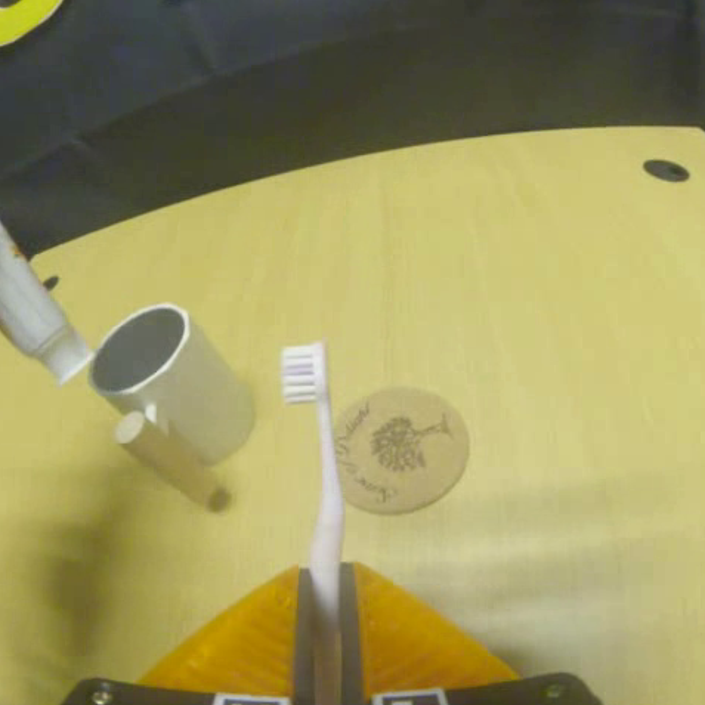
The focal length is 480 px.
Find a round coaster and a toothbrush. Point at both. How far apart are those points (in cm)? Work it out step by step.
Round coaster: pixel (404, 444), depth: about 27.5 cm
Toothbrush: pixel (305, 358), depth: about 15.4 cm
Difference across the image: about 7.5 cm
Depth difference = 27.5 - 15.4 = 12.1 cm
Distance = sqrt(difference across the image^2 + depth difference^2) = sqrt(7.5^2 + 12.1^2) = 14.2 cm
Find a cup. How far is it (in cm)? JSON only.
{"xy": [161, 373], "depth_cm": 24.1}
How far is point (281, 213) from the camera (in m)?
0.53
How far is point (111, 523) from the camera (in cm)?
29.6
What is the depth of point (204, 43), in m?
0.47
